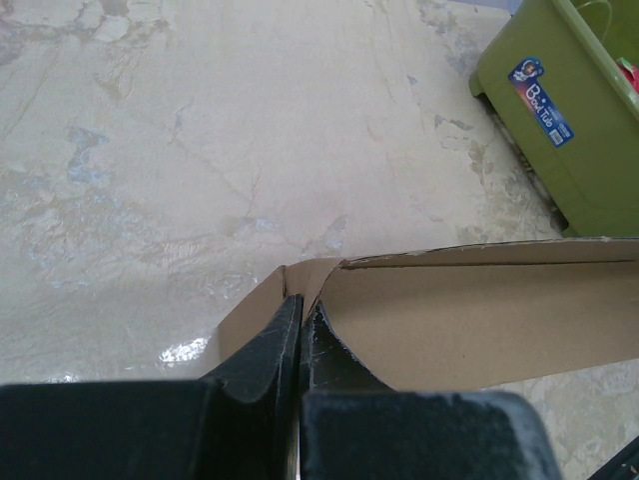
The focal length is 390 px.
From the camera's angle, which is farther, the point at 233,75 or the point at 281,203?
the point at 233,75

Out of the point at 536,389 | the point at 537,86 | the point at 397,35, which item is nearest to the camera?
the point at 536,389

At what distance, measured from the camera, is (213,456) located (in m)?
0.039

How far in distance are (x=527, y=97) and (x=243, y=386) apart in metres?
0.564

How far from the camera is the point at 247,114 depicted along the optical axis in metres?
0.415

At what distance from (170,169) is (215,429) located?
0.356 metres

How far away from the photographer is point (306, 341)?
0.331 feet

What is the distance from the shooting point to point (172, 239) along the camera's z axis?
0.335 metres

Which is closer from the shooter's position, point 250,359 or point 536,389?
point 250,359

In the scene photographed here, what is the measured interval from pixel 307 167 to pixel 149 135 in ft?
0.516

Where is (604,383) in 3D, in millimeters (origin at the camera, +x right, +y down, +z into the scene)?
(338, 170, 466)

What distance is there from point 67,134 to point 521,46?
52.7cm

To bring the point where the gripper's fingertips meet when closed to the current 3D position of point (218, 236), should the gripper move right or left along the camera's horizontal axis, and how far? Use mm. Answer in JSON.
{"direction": "left", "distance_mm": 89}

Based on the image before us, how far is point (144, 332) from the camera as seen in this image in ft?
0.981

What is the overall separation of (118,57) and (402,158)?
326 mm

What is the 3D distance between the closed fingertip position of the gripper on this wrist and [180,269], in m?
0.213

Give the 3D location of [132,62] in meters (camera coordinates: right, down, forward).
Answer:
(-0.194, -0.181, 0.386)

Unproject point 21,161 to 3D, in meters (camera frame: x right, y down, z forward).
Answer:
(-0.247, -0.066, 0.312)

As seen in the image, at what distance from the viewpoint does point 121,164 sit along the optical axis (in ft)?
1.124

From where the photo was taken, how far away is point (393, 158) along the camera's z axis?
1.553 ft

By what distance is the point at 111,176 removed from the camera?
0.335 metres

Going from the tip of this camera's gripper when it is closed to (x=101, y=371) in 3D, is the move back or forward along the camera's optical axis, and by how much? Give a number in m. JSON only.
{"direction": "forward", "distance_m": 0.131}

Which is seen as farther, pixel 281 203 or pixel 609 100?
pixel 609 100

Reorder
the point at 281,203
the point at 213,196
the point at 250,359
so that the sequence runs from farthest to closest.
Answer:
1. the point at 281,203
2. the point at 213,196
3. the point at 250,359

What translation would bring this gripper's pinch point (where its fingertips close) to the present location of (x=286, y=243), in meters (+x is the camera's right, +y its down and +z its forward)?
(-0.030, -0.024, 0.227)

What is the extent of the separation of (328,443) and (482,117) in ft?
2.065

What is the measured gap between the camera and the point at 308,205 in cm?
40.0
